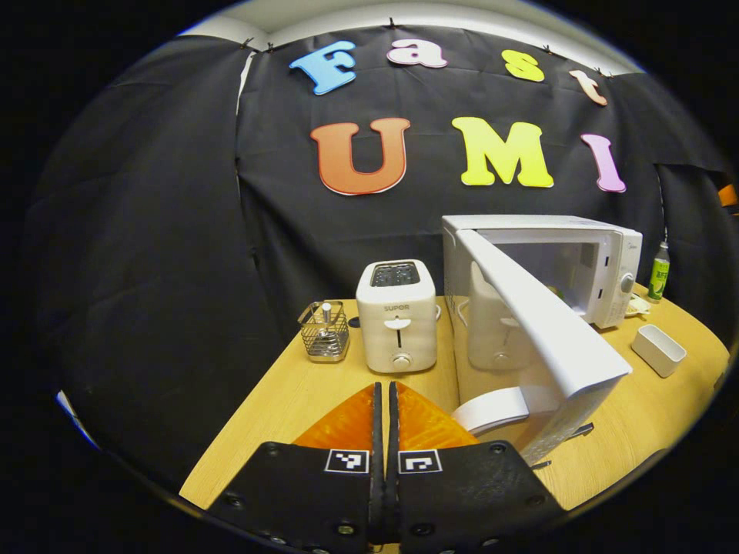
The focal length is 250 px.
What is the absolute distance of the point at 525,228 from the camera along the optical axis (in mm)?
317

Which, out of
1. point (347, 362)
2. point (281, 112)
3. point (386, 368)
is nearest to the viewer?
point (386, 368)

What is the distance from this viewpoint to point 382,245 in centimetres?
73.1

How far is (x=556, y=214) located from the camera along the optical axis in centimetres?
64.9

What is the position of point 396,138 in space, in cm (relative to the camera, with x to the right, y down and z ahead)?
(7.4, -48.9, 64.7)

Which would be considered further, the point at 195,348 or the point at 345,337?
the point at 195,348

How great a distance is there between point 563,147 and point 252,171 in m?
1.09

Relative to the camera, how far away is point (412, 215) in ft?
2.33

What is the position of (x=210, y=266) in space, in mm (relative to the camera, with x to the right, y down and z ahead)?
(-455, -35, 596)

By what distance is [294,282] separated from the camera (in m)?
0.77

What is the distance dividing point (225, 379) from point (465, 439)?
800mm

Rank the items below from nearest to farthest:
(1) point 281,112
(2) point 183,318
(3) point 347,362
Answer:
(3) point 347,362 → (2) point 183,318 → (1) point 281,112

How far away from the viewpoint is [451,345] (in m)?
0.42

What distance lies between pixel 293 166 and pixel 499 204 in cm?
66.2

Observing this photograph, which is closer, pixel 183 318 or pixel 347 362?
pixel 347 362

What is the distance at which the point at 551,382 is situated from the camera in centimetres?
7.2

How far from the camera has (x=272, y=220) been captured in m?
0.71

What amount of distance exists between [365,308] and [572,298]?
0.46 metres

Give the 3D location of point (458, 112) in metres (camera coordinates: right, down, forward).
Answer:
(0.275, -0.621, 0.600)

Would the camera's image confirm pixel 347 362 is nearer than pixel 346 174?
Yes

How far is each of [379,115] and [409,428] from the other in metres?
0.85

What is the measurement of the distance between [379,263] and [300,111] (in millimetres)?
652

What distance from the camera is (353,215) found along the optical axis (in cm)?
70.9
